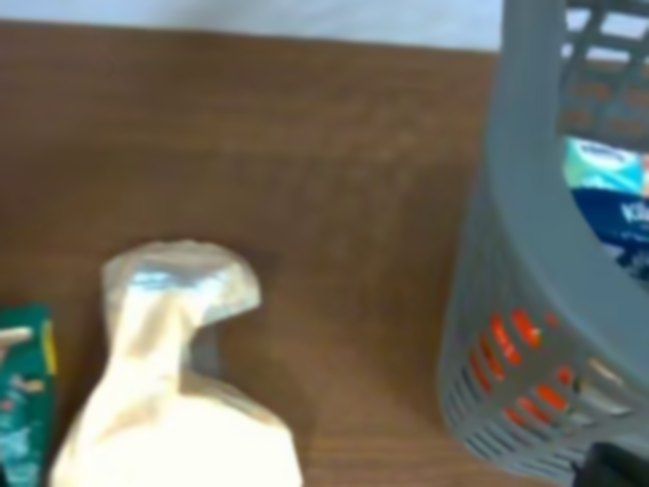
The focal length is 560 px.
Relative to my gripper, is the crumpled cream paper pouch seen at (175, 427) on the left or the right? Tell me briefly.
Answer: left
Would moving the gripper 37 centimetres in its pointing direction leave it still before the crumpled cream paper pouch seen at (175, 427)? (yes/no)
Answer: no
